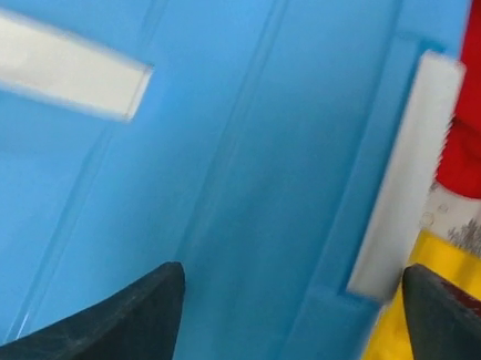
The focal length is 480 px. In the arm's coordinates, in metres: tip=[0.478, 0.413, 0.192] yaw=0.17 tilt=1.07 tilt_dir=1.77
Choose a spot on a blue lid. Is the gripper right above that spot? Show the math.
Blue lid: pixel (8, 202)
Going straight down, the gripper lands at: (292, 274)
Error right in the image ≈ -0.095 m
Error up in the image ≈ 0.024 m
Image right, in the arm's axes = (cos(yaw), sin(yaw)) = (cos(0.17), sin(0.17)) = (0.986, 0.169)
Image up, in the arm's axes = (-sin(yaw), cos(yaw)) = (-0.169, 0.986)
Move = error right × image right + error up × image up = -0.095 × (0.986, 0.169) + 0.024 × (-0.169, 0.986) = (-0.098, 0.008) m
Target = tip + move = (0.478, 0.413) + (-0.098, 0.008) = (0.380, 0.421) m
Distance to move = √((-0.098)² + 0.008²) = 0.098 m
Lined up (within 0.02 m)? 0.098 ≥ 0.02, so no
